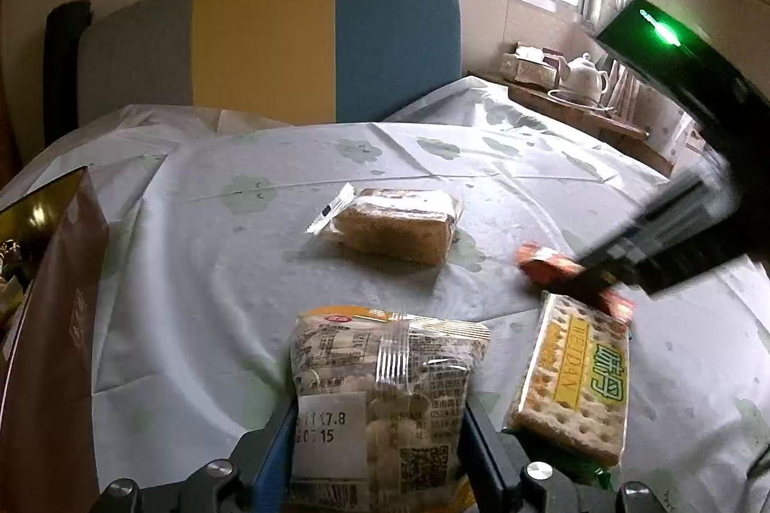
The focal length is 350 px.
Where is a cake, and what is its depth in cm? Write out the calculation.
Position in the image: (396, 229)
Edges: (342, 210), (453, 232)
Apparent size = sqrt((453 - 342)^2 + (232 - 210)^2) = 113 px
Physical size: about 6.3 cm
Depth = focal length * physical size / apparent size = 350 * 6.3 / 113 = 19.5 cm
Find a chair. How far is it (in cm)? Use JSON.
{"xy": [274, 41], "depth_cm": 65.2}
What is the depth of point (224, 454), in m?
0.10
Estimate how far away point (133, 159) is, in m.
0.30
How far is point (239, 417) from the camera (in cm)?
11.5
